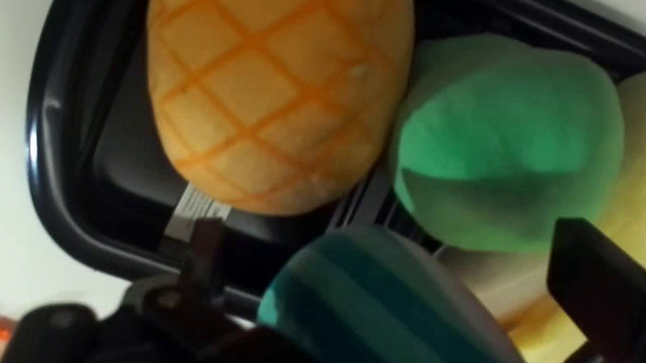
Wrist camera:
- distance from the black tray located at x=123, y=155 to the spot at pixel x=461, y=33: 135 mm
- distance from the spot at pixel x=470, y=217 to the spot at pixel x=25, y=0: 173 mm
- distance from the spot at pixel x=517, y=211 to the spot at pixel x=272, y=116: 75 mm
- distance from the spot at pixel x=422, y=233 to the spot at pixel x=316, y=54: 121 mm
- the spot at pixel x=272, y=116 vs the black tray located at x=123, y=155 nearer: the spot at pixel x=272, y=116
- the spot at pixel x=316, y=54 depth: 156 mm
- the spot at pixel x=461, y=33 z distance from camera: 224 mm
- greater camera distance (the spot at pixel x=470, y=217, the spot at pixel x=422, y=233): the spot at pixel x=422, y=233
